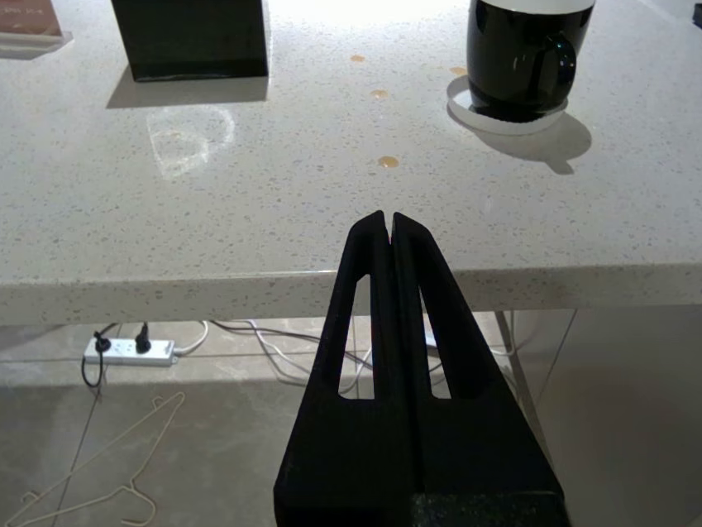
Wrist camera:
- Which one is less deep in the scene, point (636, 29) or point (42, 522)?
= point (636, 29)
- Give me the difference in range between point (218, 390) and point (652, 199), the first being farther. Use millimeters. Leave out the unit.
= 878
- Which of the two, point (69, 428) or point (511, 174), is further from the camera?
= point (69, 428)
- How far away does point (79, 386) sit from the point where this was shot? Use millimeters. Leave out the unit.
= 1272
